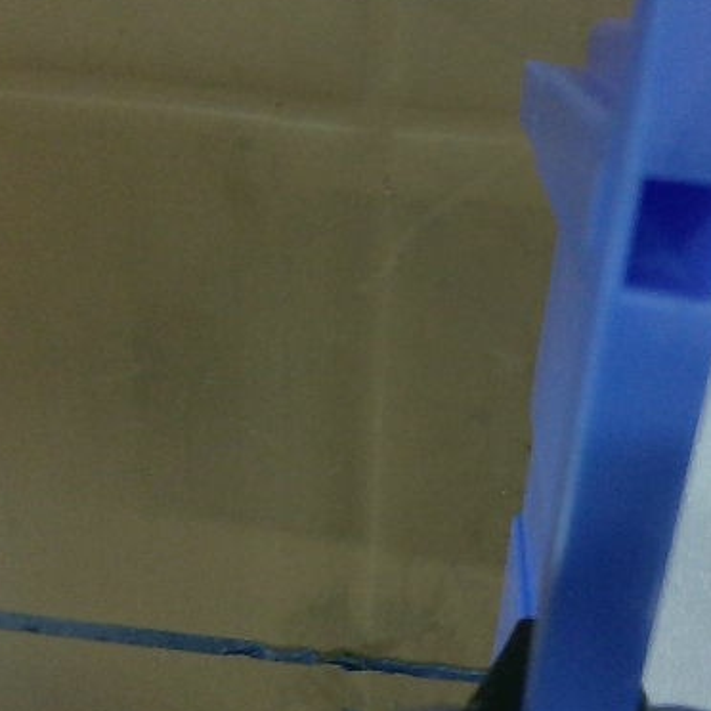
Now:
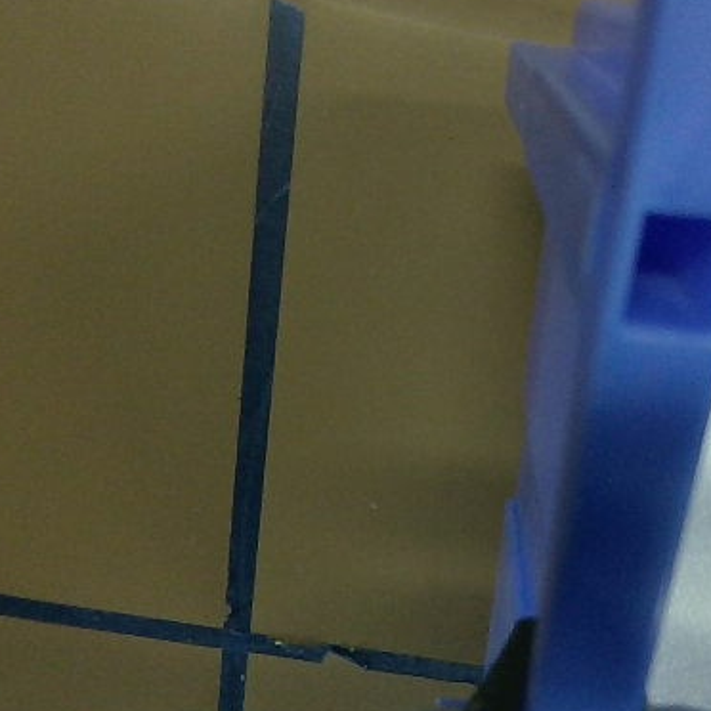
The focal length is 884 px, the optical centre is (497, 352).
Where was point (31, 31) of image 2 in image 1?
out of view
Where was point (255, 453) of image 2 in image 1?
out of view
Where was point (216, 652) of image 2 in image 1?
out of view
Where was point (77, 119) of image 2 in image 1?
out of view
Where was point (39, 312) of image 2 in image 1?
out of view
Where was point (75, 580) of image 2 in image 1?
out of view
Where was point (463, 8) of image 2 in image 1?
out of view
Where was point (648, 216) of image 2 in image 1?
moved
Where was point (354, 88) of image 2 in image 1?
out of view
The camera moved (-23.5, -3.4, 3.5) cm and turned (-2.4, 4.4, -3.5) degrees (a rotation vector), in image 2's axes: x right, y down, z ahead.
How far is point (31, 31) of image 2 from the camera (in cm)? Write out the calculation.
Same point in image 1: out of view, so can't triangulate
Estimated depth ≈ 25.6 cm
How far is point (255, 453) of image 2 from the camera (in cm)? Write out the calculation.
Same point in image 1: out of view, so can't triangulate
Estimated depth ≈ 30.8 cm
